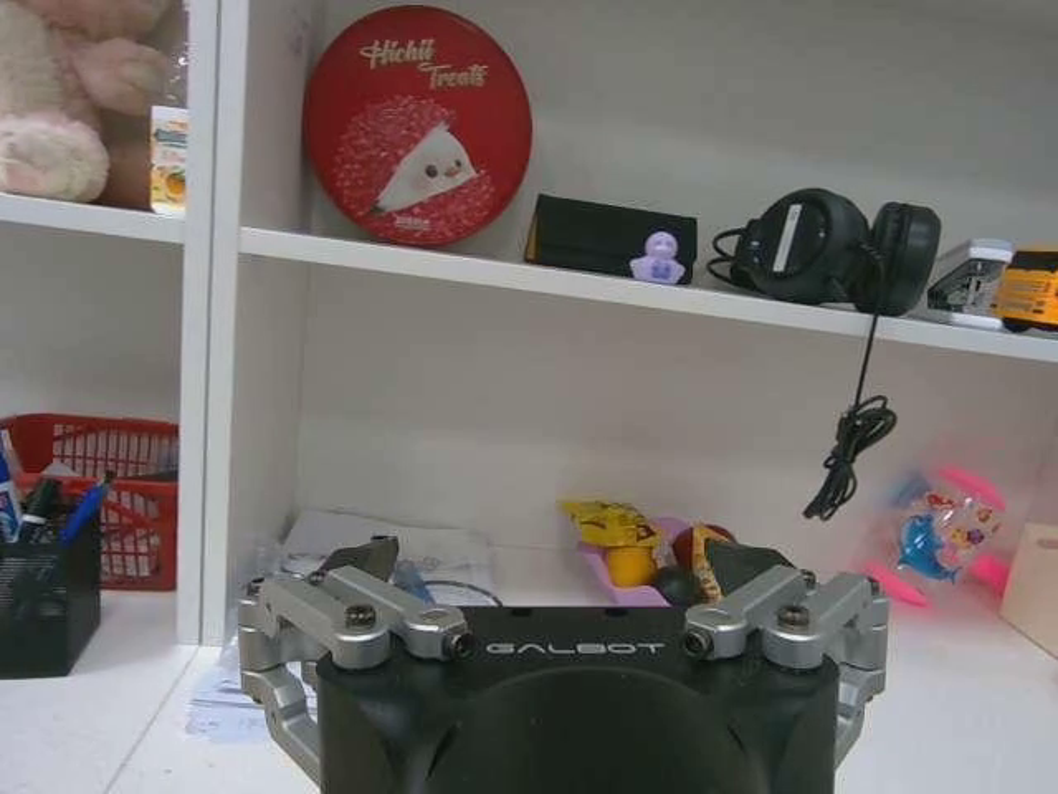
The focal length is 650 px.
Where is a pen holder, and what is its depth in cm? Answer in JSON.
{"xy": [48, 564], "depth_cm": 46.4}
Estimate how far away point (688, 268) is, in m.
0.66
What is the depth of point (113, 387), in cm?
71.9
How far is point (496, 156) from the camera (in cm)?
62.9
